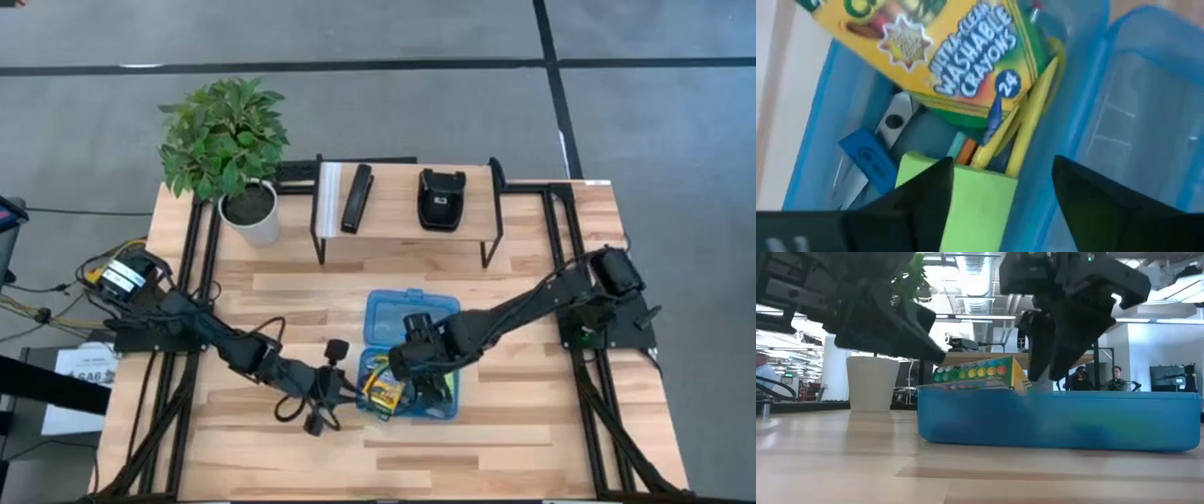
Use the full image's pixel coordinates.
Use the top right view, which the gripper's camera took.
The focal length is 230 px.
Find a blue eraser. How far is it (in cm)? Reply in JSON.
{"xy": [868, 157], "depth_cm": 14.2}
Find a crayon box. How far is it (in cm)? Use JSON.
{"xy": [945, 57], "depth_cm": 10.7}
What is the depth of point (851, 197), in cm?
14.7
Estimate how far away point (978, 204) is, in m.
0.138
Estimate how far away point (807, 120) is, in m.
0.153
